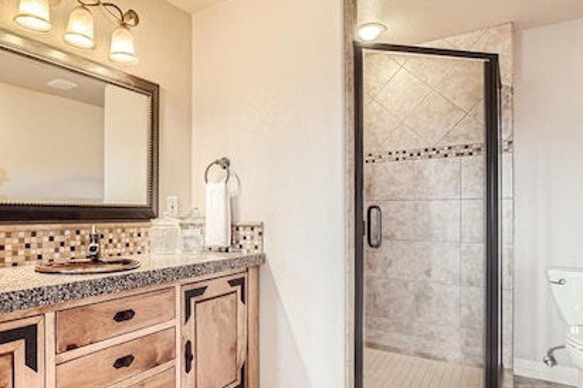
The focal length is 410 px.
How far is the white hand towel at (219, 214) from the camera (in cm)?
229.9
